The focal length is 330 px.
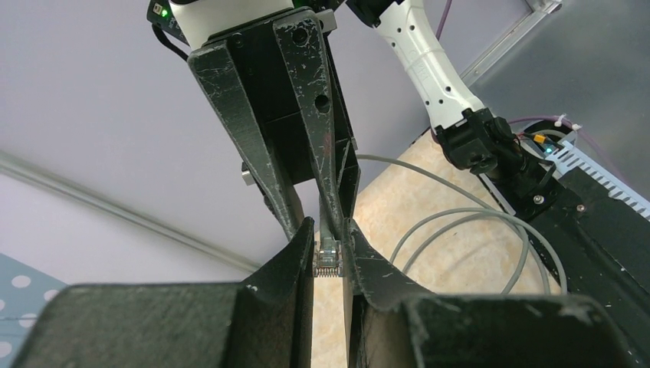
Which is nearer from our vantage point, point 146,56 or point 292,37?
point 292,37

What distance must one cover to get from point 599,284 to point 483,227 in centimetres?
17.5

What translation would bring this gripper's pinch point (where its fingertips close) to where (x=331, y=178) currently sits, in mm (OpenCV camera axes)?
(1, -22, 9)

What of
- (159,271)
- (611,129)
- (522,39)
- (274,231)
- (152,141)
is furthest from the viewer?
(274,231)

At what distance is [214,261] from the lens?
1016 mm

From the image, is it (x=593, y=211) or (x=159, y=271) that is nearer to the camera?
(x=593, y=211)

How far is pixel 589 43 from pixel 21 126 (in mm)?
1155

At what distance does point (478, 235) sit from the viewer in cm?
53.3

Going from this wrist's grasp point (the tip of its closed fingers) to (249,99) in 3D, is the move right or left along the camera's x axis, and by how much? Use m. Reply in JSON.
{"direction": "left", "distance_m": 0.040}

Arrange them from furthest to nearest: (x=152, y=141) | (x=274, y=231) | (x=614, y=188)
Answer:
(x=274, y=231)
(x=152, y=141)
(x=614, y=188)

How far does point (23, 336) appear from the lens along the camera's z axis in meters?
0.42

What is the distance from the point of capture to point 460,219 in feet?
1.88

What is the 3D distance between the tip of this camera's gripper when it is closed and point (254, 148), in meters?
0.06

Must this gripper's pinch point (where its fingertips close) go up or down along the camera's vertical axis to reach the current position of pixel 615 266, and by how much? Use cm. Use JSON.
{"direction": "down", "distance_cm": 7.5}

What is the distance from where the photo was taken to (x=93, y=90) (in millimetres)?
710

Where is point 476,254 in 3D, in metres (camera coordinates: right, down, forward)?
(0.230, 0.111, 0.518)

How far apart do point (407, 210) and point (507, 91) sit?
0.30 m

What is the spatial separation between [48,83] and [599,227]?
1.01 m

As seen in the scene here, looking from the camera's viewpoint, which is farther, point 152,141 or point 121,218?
point 121,218

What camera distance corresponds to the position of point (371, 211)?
31.03 inches

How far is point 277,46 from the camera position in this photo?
0.526 feet

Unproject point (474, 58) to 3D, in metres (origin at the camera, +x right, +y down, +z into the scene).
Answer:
(0.326, -0.283, 0.742)

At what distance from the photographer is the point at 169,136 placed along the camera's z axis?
2.593 feet

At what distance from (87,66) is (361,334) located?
844mm

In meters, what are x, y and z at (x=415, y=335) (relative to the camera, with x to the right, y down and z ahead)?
(0.010, 0.017, 0.038)

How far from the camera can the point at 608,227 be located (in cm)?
39.4

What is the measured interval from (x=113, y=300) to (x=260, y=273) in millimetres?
55
